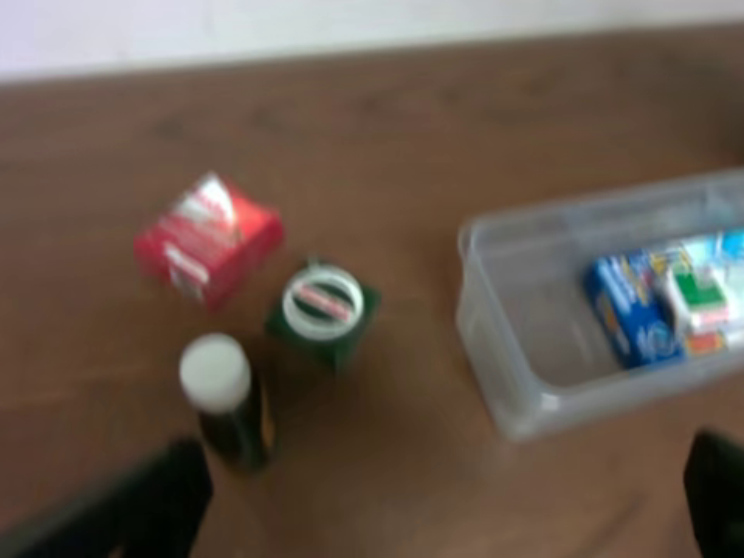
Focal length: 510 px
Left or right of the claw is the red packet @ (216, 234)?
left

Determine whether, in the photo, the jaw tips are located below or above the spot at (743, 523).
Above

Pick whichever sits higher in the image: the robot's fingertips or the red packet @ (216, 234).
The red packet @ (216, 234)

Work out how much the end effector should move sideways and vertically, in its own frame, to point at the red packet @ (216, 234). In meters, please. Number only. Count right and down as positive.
[-0.163, 0.063]

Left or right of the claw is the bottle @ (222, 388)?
left

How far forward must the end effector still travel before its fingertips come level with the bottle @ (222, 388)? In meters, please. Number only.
0.120

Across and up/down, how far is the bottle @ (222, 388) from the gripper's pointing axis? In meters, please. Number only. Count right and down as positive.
[-0.100, 0.079]

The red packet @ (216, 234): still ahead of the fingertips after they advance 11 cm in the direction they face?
Yes

